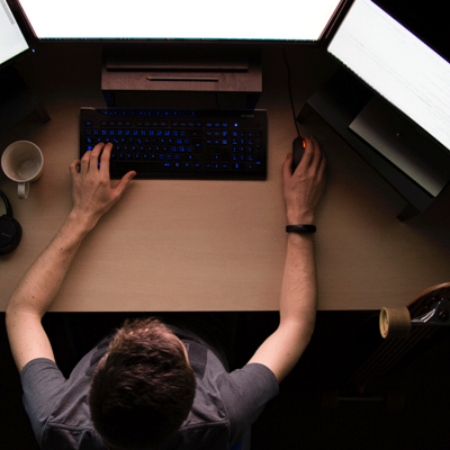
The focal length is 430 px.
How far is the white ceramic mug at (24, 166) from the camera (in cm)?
102.6
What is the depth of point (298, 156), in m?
1.04
